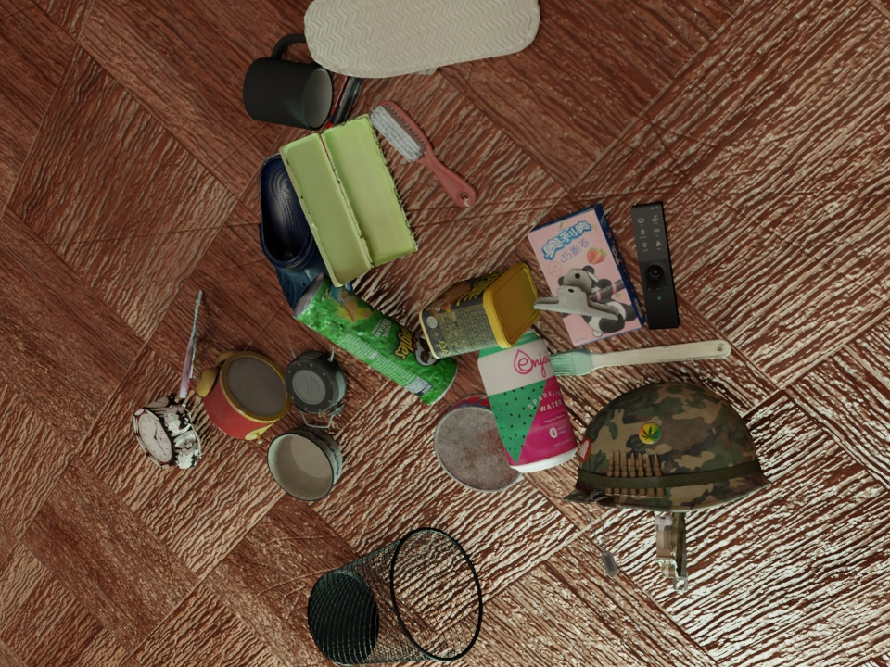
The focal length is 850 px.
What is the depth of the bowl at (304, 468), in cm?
129.2
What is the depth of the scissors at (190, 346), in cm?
129.7
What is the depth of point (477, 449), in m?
1.13
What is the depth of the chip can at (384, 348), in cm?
110.7
